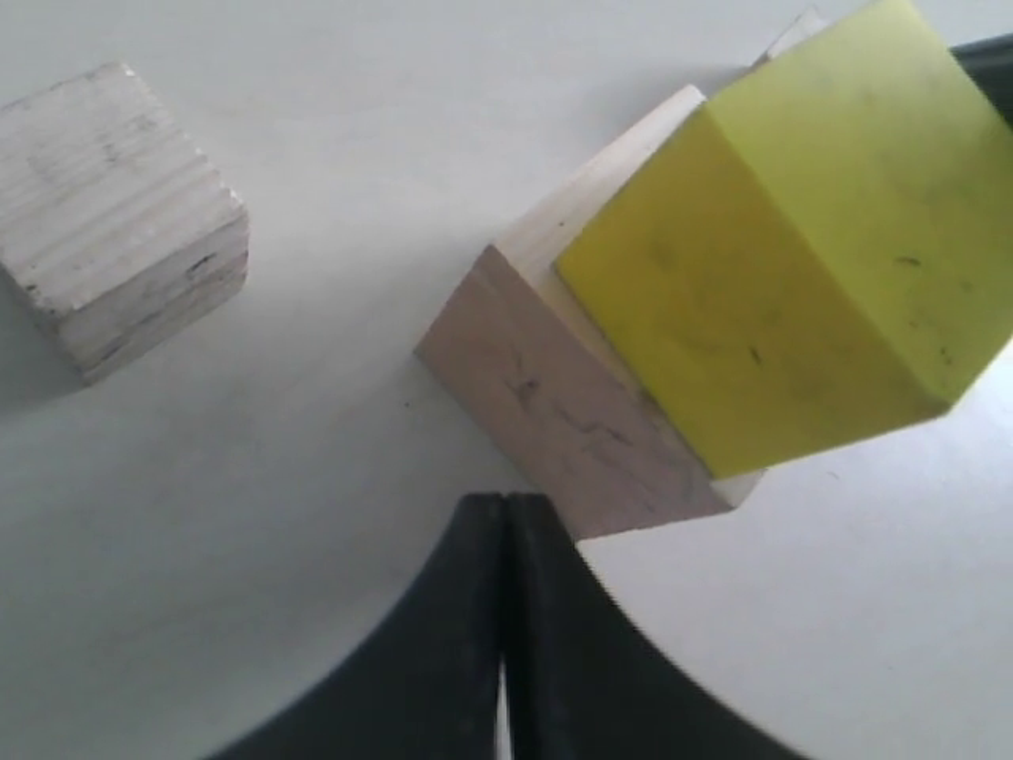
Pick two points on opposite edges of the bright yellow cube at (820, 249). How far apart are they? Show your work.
Actual size: about 5.8 cm
Edge pixels: (707, 102), (944, 410)
Size in pixels = sqrt((944 - 707)^2 + (410 - 102)^2) = 389 px
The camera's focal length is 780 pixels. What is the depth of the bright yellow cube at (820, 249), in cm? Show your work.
Depth = focal length * actual size / size in pixels = 780 * 5.8 / 389 = 11.6 cm
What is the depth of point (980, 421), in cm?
31.0
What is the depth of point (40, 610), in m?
0.19
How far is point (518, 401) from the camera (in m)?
0.21
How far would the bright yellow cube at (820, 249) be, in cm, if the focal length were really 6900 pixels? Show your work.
Depth = focal length * actual size / size in pixels = 6900 * 5.8 / 389 = 102.9 cm
